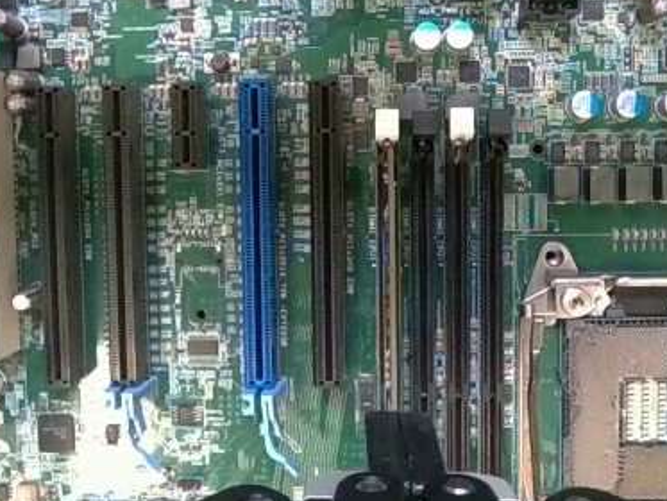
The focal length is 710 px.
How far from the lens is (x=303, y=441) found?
22.1cm

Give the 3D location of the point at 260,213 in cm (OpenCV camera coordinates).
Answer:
(-2.2, -1.1, 21.0)

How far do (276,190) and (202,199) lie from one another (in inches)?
0.91

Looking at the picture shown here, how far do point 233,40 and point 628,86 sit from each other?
0.119 metres

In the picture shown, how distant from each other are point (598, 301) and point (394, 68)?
9.2 cm

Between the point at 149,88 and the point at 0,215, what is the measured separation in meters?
0.058

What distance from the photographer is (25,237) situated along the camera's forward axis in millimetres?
220

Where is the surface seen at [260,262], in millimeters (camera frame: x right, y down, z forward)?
(-22, 3, 212)

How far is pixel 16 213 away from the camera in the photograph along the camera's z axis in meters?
0.219

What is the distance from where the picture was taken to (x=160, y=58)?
0.213 metres

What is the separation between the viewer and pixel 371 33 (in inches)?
8.21

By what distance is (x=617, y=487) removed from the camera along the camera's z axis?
214 mm

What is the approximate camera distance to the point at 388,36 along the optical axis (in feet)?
0.683

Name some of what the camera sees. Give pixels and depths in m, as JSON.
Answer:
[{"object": "ram", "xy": [388, 263], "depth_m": 0.211}]

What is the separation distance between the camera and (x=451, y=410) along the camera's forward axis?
21.5 cm
